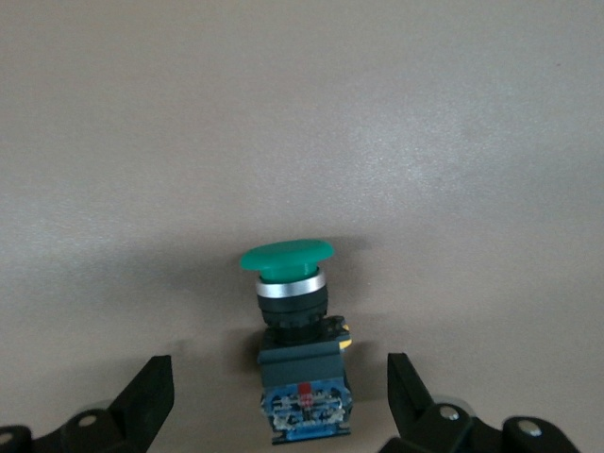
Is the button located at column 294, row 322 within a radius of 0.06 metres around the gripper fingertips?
Yes
